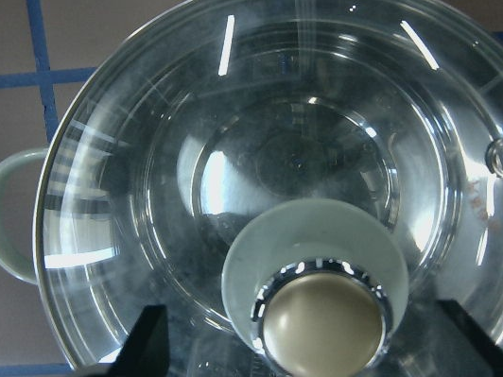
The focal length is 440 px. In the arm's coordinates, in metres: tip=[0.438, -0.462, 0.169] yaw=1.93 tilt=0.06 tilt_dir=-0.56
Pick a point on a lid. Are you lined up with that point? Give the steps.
Lid: pixel (208, 138)
Spot straight below the gripper: (297, 311)
Offset right in the picture ≈ -0.052 m
Offset up in the picture ≈ 0.052 m
Picture right, in the arm's axes = (cos(yaw), sin(yaw)) = (cos(1.93), sin(1.93)) = (-0.352, 0.936)
Picture up, in the arm's axes = (-sin(yaw), cos(yaw)) = (-0.936, -0.352)
Move = offset right · picture right + offset up · picture up = -0.052 · (-0.352, 0.936) + 0.052 · (-0.936, -0.352) = (-0.030, -0.067) m
Target = tip + move = (0.438, -0.462) + (-0.030, -0.067) = (0.408, -0.529) m
Distance to move = √((-0.030)² + (-0.067)²) = 0.073 m
Lined up (within 0.02 m)? 0.073 ≥ 0.02, so no
